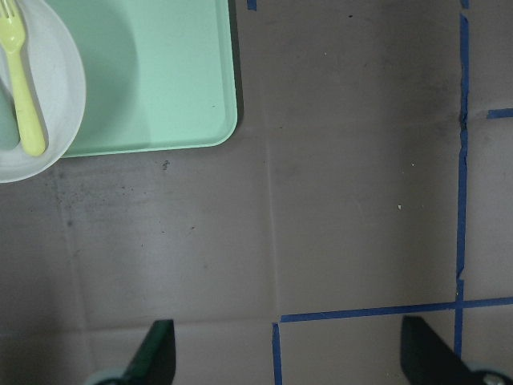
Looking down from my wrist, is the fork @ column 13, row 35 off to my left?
yes
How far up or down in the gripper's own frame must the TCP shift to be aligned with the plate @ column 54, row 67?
16.9 centimeters up
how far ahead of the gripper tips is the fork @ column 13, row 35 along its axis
23.6 centimeters
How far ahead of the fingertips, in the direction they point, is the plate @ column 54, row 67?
26.3 centimeters
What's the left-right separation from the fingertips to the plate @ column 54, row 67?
23.9 centimeters left
